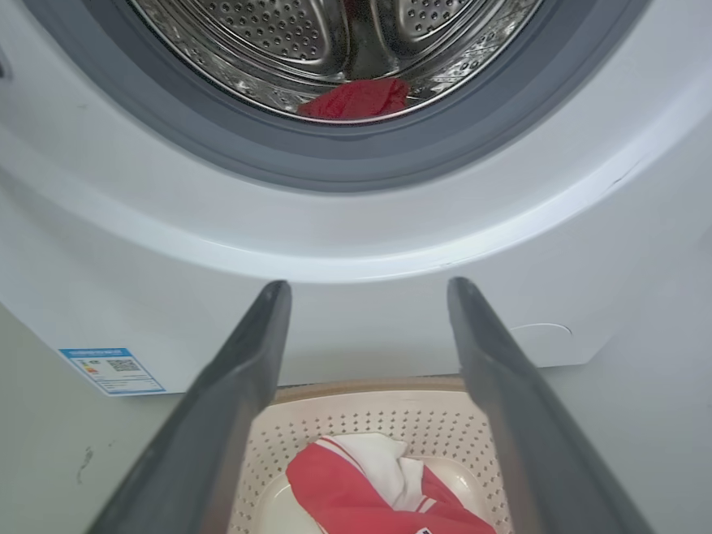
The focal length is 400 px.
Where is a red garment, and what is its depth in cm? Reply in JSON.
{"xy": [360, 99], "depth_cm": 36.4}
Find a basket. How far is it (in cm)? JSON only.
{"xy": [418, 409], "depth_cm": 40.1}
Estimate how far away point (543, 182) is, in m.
0.313
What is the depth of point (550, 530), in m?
0.055
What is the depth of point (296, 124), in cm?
34.1
